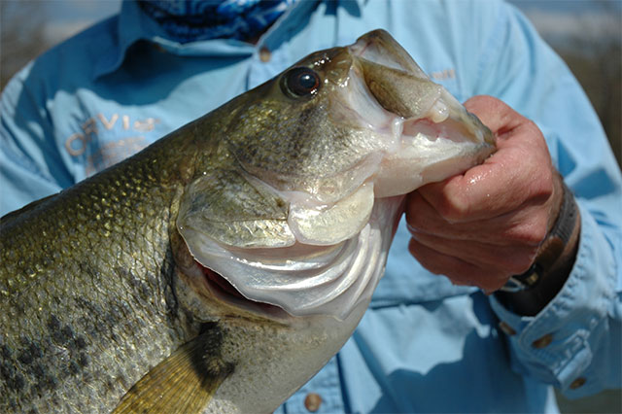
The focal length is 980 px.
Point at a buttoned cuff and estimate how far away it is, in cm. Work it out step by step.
Location: (569, 323)
Endpoints: (545, 381), (602, 235)
Size in pixels = √((602 - 545)² + (381 - 235)²) = 157 px
Physical size ≈ 8.5 cm
Depth = focal length · physical size / size in pixels = 980 · 8.5 / 157 = 53.1 cm
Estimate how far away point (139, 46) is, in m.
0.628
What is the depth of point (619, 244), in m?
0.557
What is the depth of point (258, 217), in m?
0.394
